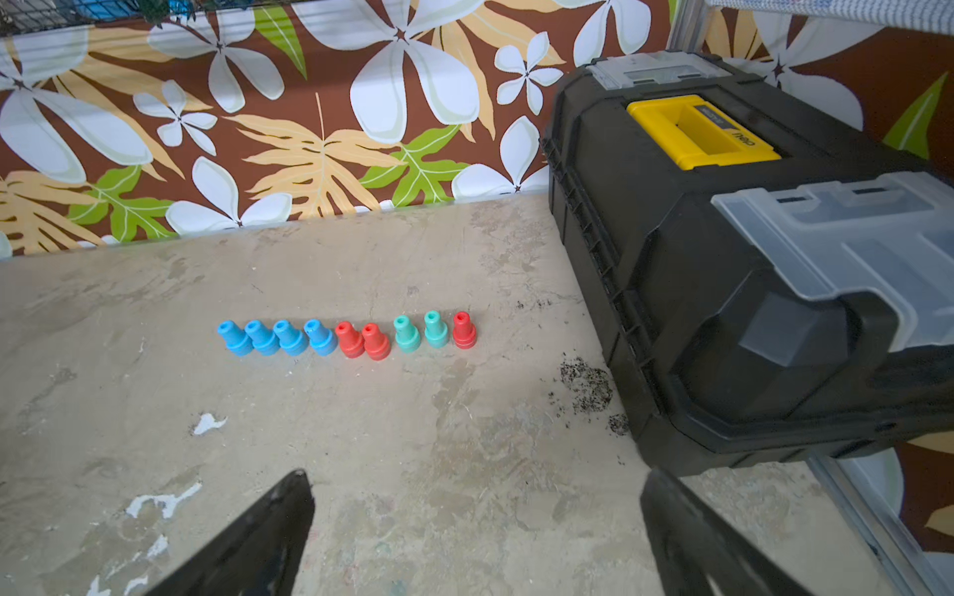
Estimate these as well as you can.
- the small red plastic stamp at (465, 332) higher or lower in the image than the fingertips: higher
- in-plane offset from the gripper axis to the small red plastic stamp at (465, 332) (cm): 1 to the left and 10 down
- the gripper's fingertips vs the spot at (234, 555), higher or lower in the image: higher
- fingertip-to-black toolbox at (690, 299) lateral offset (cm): 12 to the right
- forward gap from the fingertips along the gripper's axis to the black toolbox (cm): 10
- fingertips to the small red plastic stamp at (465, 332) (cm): 26
